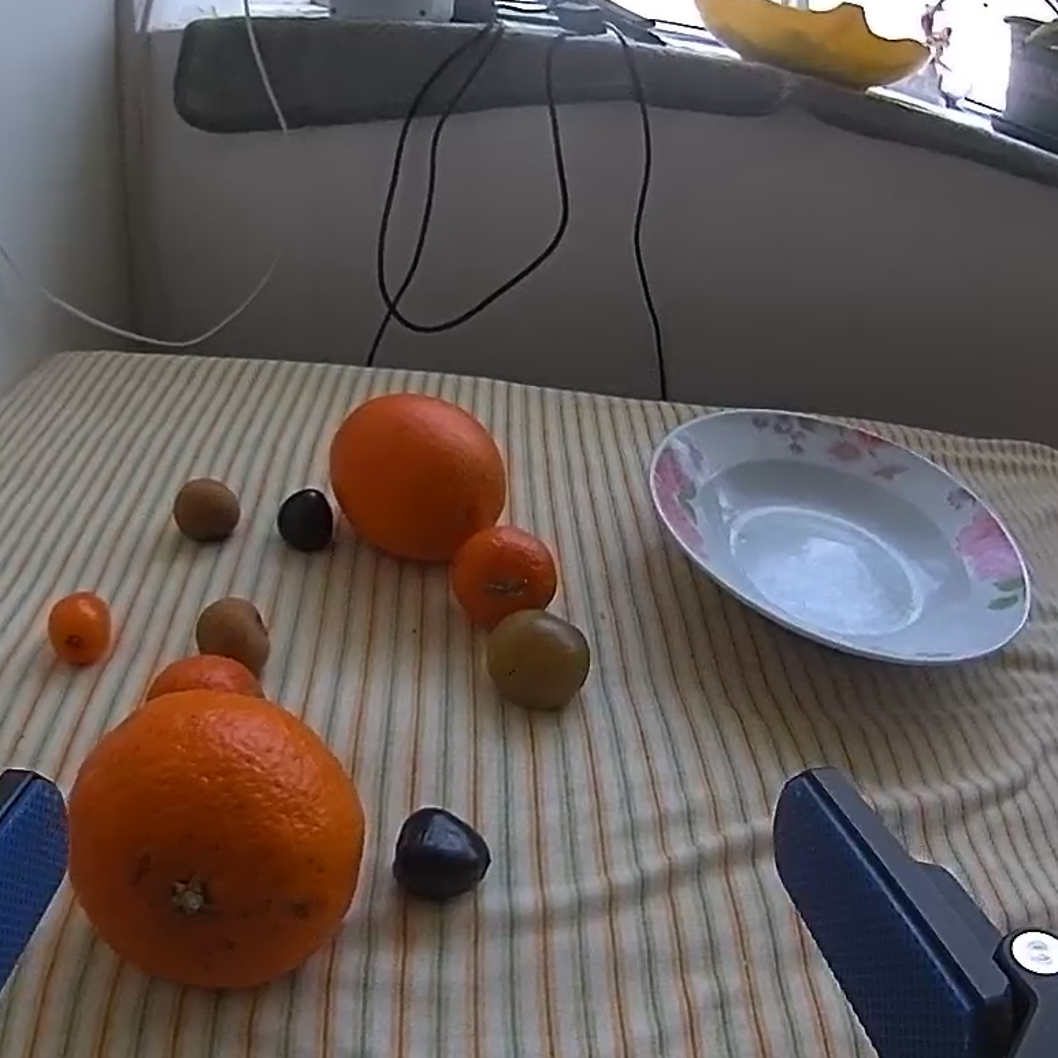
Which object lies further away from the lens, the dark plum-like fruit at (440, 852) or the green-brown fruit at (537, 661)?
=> the green-brown fruit
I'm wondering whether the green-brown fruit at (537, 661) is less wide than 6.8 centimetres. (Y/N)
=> Y
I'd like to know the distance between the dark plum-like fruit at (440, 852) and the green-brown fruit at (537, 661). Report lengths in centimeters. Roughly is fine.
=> 8 centimetres
